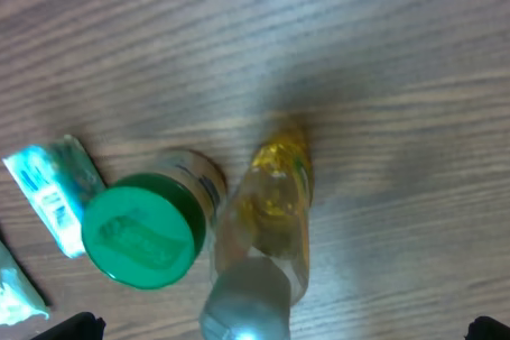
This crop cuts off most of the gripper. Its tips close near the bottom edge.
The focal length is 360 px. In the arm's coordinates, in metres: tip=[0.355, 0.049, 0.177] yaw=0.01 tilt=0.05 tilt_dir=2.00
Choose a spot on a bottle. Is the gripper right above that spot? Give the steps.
Bottle: pixel (260, 251)
Going straight down, the gripper lands at: (298, 197)
Error right in the picture ≈ -0.013 m
Error up in the picture ≈ -0.002 m
Picture right, in the arm's axes = (cos(yaw), sin(yaw)) = (cos(0.01), sin(0.01)) = (1.000, 0.010)
Picture up, in the arm's axes = (-sin(yaw), cos(yaw)) = (-0.010, 1.000)
Move = error right × picture right + error up × picture up = -0.013 × (1.000, 0.010) + (-0.002) × (-0.010, 1.000) = (-0.013, -0.002) m
Target = tip + move = (0.355, 0.049) + (-0.013, -0.002) = (0.342, 0.047) m
Distance to move = √((-0.013)² + (-0.002)²) = 0.013 m
Lined up (within 0.02 m)? 0.013 < 0.02, so yes
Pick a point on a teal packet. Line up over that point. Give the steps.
Teal packet: pixel (52, 167)
Going straight down, the gripper lands at: (298, 197)
Error right in the picture ≈ -0.157 m
Error up in the picture ≈ 0.001 m
Picture right, in the arm's axes = (cos(yaw), sin(yaw)) = (cos(0.01), sin(0.01)) = (1.000, 0.010)
Picture up, in the arm's axes = (-sin(yaw), cos(yaw)) = (-0.010, 1.000)
Move = error right × picture right + error up × picture up = -0.157 × (1.000, 0.010) + 0.001 × (-0.010, 1.000) = (-0.157, -0.001) m
Target = tip + move = (0.355, 0.049) + (-0.157, -0.001) = (0.198, 0.048) m
Distance to move = √((-0.157)² + (-0.001)²) = 0.157 m
Lined up before the move (within 0.02 m)? 0.157 ≥ 0.02, so no
